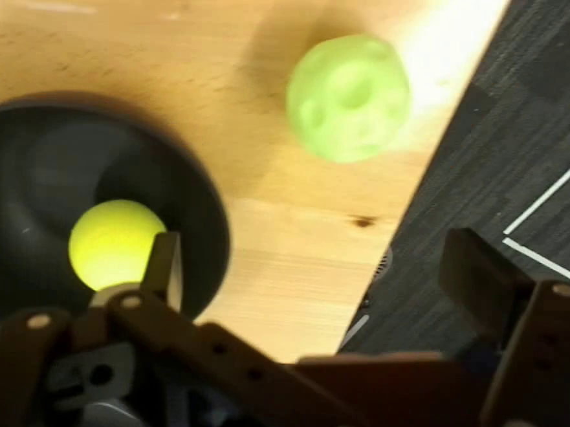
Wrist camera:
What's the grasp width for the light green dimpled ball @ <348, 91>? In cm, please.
6.4 cm.
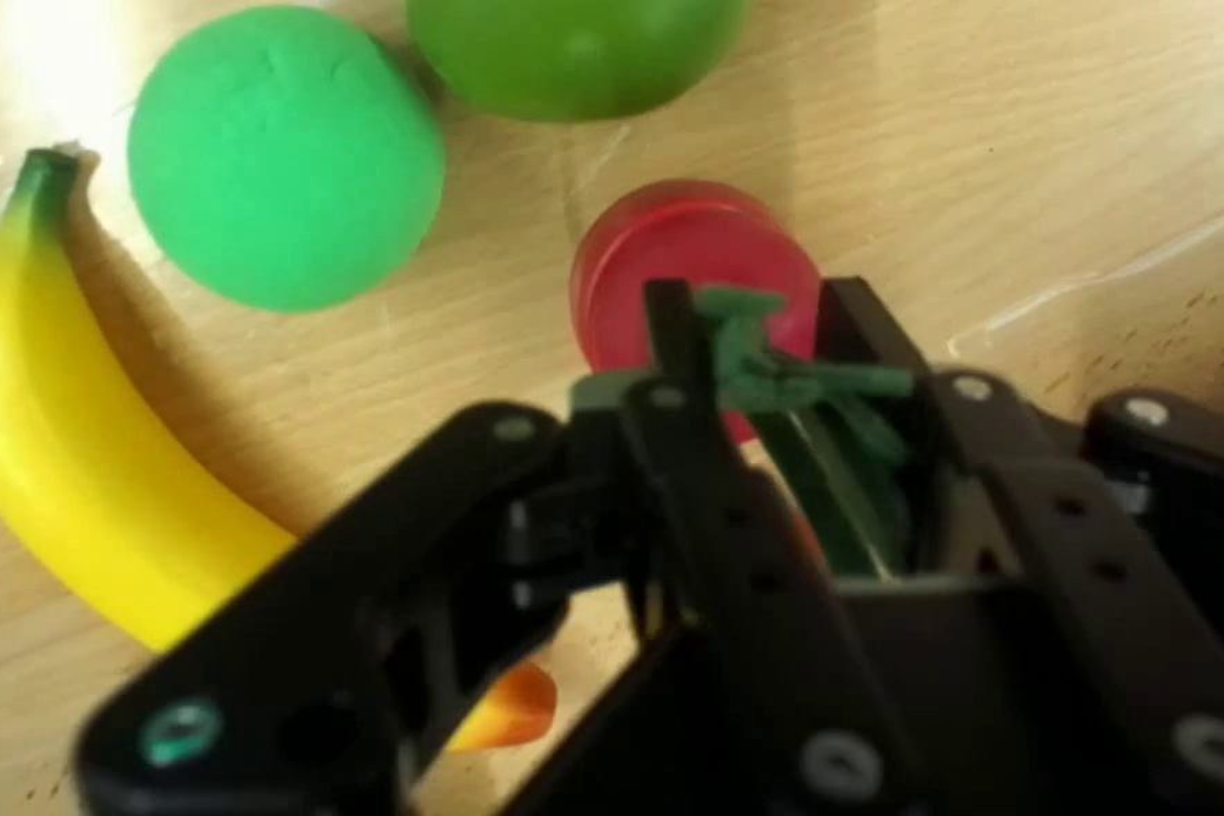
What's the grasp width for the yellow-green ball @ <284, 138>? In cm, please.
5.7 cm.
